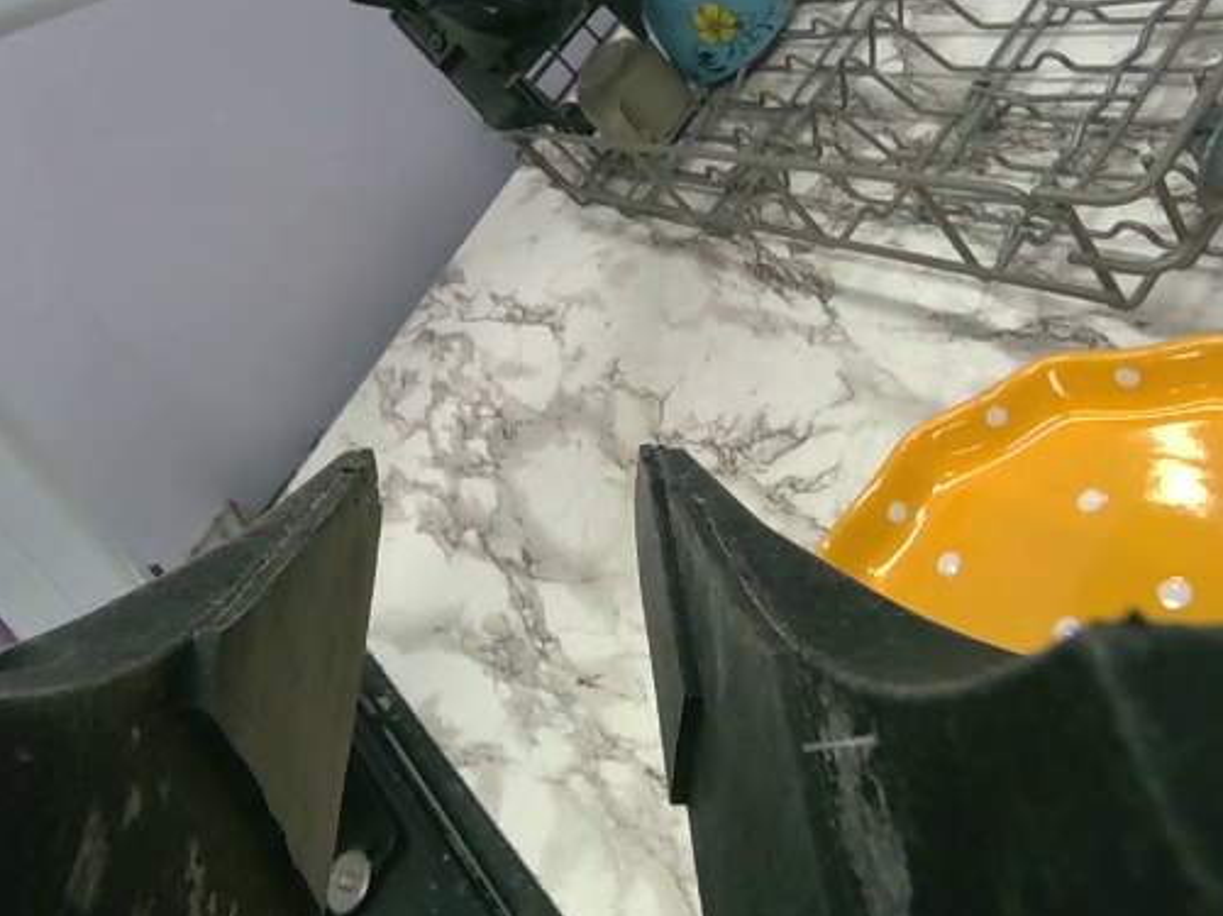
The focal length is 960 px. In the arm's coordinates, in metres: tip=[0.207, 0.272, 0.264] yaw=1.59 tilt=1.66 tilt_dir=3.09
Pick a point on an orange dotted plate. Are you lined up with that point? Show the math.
Orange dotted plate: at (1114, 482)
Spot straight below the gripper: (1061, 886)
Offset right in the image ≈ 0.068 m
Offset up in the image ≈ 0.087 m
Image right, in the arm's axes = (cos(yaw), sin(yaw)) = (cos(1.59), sin(1.59)) = (-0.019, 1.000)
Image up, in the arm's axes = (-sin(yaw), cos(yaw)) = (-1.000, -0.019)
Move = offset right * image right + offset up * image up = 0.068 * (-0.019, 1.000) + 0.087 * (-1.000, -0.019) = (-0.088, 0.066) m
New position = tip + move = (0.207, 0.272) + (-0.088, 0.066) = (0.119, 0.338) m
Length of the move = sqrt((-0.088)^2 + 0.066^2) = 0.110 m
Lined up (within 0.02 m)? 0.110 >= 0.02, so no
